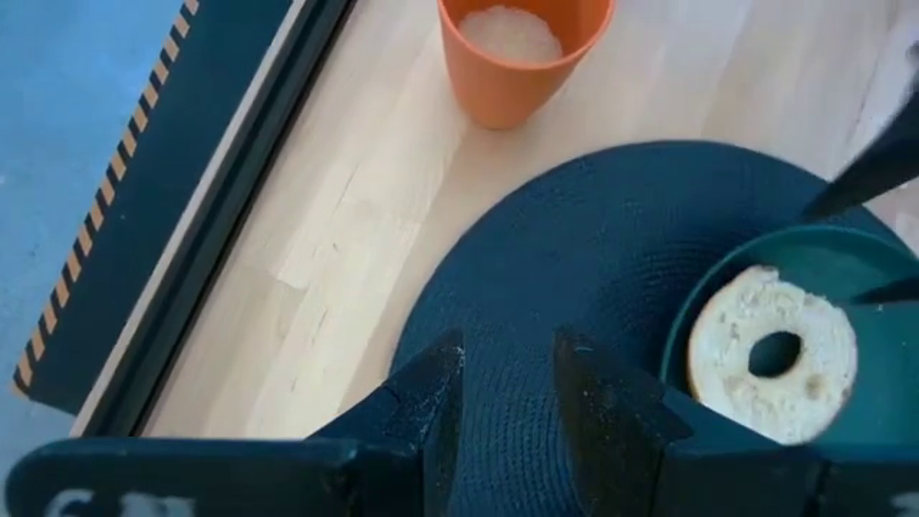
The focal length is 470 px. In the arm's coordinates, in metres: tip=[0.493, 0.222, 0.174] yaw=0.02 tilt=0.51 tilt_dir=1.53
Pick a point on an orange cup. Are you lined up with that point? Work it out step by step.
Orange cup: at (503, 88)
Spot straight below the gripper: (472, 339)
Offset right in the image ≈ 0.011 m
Offset up in the image ≈ 0.119 m
Image right, in the arm's axes = (cos(yaw), sin(yaw)) = (cos(0.02), sin(0.02)) = (1.000, 0.020)
Image up, in the arm's axes = (-sin(yaw), cos(yaw)) = (-0.020, 1.000)
Move = offset right × image right + offset up × image up = 0.011 × (1.000, 0.020) + 0.119 × (-0.020, 1.000) = (0.009, 0.119) m
New position = tip + move = (0.493, 0.222) + (0.009, 0.119) = (0.502, 0.341) m
Distance to move = √(0.009² + 0.119²) = 0.119 m
Lined up (within 0.02 m)? 0.119 ≥ 0.02, so no
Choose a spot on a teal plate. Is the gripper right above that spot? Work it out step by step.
Teal plate: at (837, 260)
Spot straight below the gripper: (472, 339)
Offset right in the image ≈ 0.224 m
Offset up in the image ≈ 0.047 m
Image right, in the arm's axes = (cos(yaw), sin(yaw)) = (cos(0.02), sin(0.02)) = (1.000, 0.020)
Image up, in the arm's axes = (-sin(yaw), cos(yaw)) = (-0.020, 1.000)
Move = offset right × image right + offset up × image up = 0.224 × (1.000, 0.020) + 0.047 × (-0.020, 1.000) = (0.223, 0.051) m
New position = tip + move = (0.493, 0.222) + (0.223, 0.051) = (0.716, 0.273) m
Distance to move = √(0.223² + 0.051²) = 0.229 m
Lined up (within 0.02 m)? 0.229 ≥ 0.02, so no
